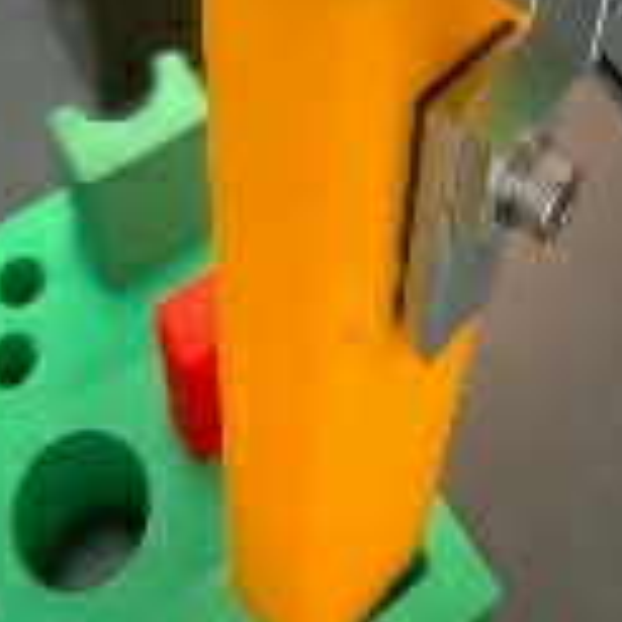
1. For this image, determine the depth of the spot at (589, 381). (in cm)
Roughly 39.6 cm.
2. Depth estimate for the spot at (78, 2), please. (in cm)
Somewhere near 50.6 cm.
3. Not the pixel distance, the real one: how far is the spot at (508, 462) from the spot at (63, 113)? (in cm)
Best guess: 23.0 cm.
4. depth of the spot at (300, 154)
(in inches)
The spot at (300, 154) sits about 4.7 in away.
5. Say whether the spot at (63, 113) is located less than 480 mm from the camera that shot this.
Yes.
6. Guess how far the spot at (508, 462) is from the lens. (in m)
Somewhere near 0.373 m.
